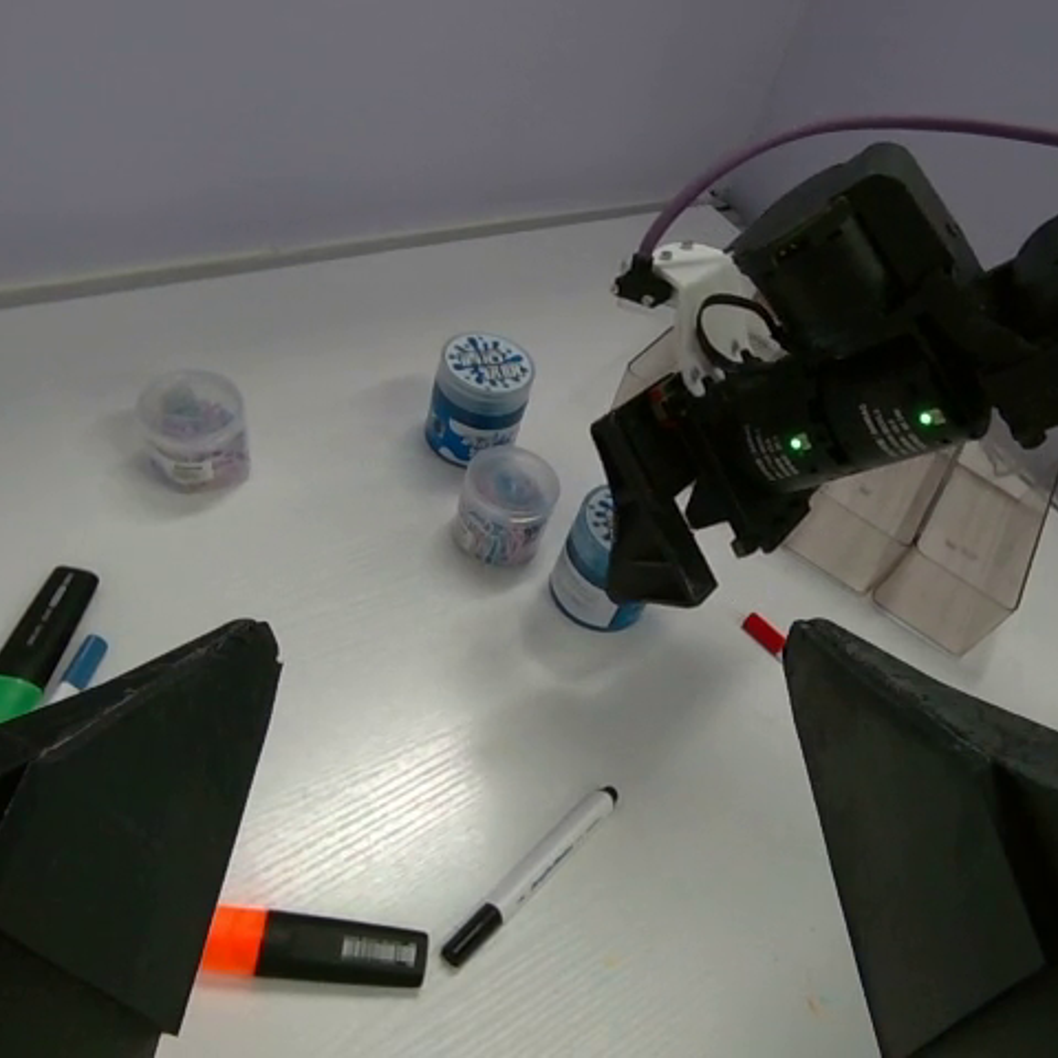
Jaw opening for the greyish pot at (197, 426)? A rough figure will do.
=> Roughly 6cm.
Which of the greyish pot at (197, 426) and the green-capped marker at (25, 653) is the camera farther from?
=> Farther: the greyish pot
I need to know which of the blue-and-white pot at (591, 569) and the thin black-and-white pen is farther from the camera.
=> My answer is the blue-and-white pot.
How far from the camera would you say the orange-capped black marker at (314, 951) is? A rough figure will do.
=> Looks like 37cm.
